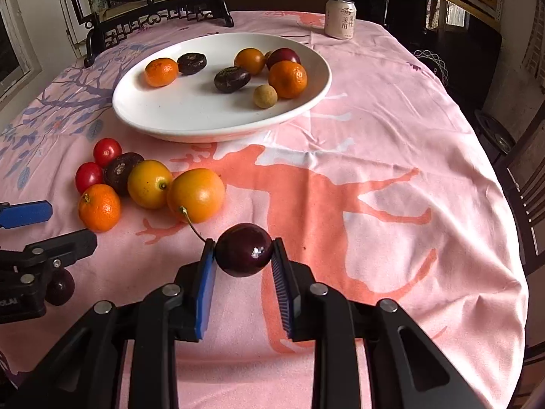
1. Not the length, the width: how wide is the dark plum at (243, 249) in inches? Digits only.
1.1
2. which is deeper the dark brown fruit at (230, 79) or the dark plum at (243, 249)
dark brown fruit
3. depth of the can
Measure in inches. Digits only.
13.4
